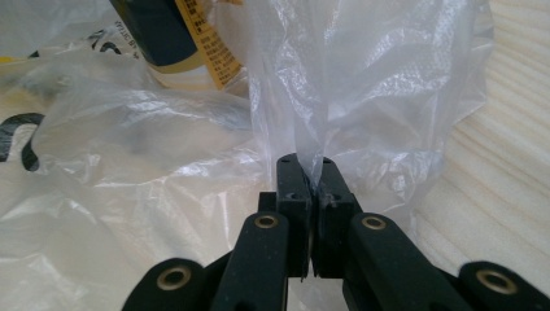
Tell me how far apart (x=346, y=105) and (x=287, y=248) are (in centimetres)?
7.9

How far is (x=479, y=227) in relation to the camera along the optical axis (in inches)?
4.33

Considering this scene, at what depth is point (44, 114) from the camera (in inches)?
6.48

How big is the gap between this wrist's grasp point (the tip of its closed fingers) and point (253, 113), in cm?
3.4

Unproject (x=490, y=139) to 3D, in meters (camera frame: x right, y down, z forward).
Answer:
(0.096, -0.007, 0.124)

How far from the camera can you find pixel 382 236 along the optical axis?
6.2cm

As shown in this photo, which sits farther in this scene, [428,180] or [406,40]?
[406,40]

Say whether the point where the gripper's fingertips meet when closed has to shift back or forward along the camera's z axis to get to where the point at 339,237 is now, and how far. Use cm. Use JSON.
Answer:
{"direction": "back", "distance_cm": 3.9}

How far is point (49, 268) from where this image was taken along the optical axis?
0.11 meters

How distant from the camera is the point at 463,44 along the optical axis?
12.7 cm

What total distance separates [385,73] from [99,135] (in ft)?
0.48

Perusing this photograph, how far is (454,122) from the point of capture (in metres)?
0.11

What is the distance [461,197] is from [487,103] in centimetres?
5.0

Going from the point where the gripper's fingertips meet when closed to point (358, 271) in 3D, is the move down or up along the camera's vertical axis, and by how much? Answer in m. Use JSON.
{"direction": "down", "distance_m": 0.021}

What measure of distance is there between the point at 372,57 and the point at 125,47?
14.9cm

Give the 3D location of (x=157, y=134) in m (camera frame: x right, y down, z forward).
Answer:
(-0.059, -0.011, 0.143)

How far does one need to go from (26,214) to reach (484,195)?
0.664ft

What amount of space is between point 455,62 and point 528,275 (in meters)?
0.09

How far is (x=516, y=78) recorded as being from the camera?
0.442 ft

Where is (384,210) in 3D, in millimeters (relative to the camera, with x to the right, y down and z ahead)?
(39, 19, 99)

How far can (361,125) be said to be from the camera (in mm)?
119

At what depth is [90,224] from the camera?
0.403ft

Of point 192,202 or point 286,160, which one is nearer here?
point 286,160

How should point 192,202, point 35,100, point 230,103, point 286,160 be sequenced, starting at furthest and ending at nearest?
point 35,100 → point 230,103 → point 192,202 → point 286,160

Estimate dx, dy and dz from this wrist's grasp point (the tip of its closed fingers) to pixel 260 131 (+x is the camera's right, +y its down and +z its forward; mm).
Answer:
(-15, -17, 10)

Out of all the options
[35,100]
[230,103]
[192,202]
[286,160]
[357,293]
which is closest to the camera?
[357,293]
